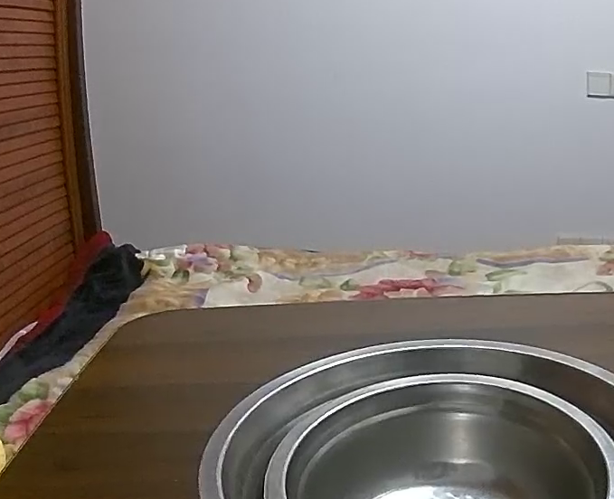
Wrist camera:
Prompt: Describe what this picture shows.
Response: Shiny metal bowls, one inside the other, sit on a brown wooden surface, with a floral cloth behind it, a pale wall in the background and slatted wood on the left.

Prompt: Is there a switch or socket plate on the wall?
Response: Yes, at the right edge.

Prompt: From where this photo was taken, how far away is the spot at pixel (403, 191)? Round it. Say it as you would aloud.
Response: Eight feet.

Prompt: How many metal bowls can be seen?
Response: There are two metal bowls.

